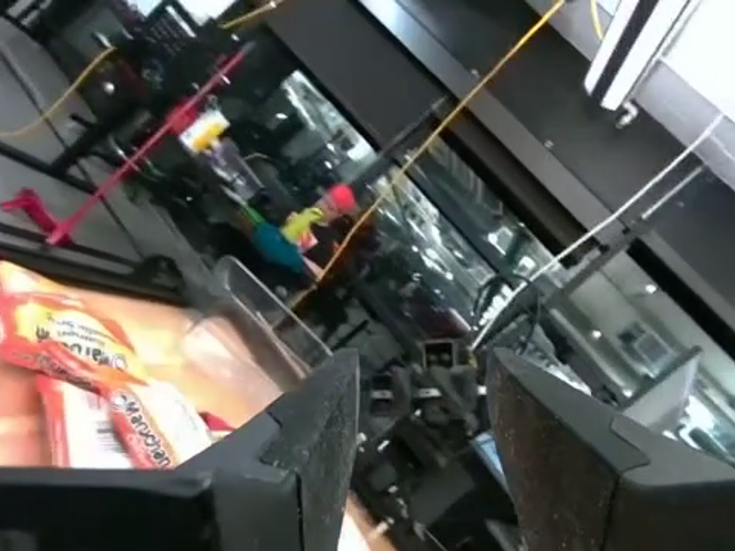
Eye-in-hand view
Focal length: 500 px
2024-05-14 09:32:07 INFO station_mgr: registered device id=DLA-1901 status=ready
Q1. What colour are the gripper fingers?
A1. The gripper fingers are black.

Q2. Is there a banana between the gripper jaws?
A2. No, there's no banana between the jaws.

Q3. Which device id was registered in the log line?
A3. The registered device id is DLA-1901.

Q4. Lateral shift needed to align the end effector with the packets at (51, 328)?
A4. 10.2 in left or so.

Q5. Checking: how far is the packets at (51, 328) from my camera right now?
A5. 14.8 in.

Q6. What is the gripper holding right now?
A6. Nothing, the jaws are open and empty.

